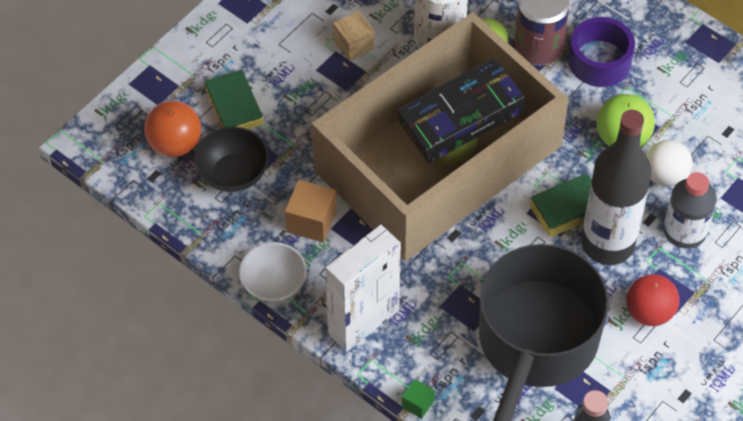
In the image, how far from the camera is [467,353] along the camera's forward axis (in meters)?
2.591

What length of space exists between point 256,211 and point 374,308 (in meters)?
0.261

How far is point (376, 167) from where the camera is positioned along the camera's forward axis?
9.020ft

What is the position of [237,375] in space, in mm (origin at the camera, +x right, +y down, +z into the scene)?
(-239, 295, 3418)

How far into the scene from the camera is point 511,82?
2671 millimetres

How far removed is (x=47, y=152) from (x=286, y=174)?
0.348 metres

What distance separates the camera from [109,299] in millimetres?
3503

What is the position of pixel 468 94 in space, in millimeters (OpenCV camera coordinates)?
(135, -162, 2671)

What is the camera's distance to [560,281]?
263.3cm

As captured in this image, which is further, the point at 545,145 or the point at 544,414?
the point at 545,145

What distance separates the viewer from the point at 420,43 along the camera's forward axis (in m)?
2.846

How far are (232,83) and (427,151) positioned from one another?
0.342 metres

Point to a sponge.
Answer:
(562,205)

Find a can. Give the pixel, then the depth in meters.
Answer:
[541, 30], 2.773 meters

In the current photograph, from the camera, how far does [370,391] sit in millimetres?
2561

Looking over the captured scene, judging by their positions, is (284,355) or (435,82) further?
(284,355)

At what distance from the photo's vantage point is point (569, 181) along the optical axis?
2.705 m

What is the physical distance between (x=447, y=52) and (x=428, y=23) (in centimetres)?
6.4

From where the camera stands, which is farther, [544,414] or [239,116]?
[239,116]
